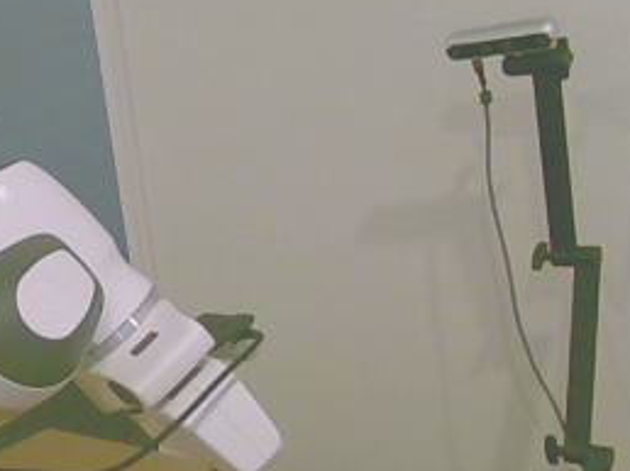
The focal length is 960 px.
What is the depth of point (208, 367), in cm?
61.7
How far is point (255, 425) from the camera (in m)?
0.612
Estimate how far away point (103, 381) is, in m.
0.638
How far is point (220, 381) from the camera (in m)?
0.611
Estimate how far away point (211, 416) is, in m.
0.605
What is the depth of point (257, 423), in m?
0.613
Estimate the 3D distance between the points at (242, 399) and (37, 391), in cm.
13.1
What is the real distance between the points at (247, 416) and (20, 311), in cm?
16.0
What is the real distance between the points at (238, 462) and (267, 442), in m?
0.023
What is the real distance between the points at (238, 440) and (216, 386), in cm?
3.7
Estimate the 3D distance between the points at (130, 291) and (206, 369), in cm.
7.9
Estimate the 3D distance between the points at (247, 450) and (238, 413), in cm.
2.4
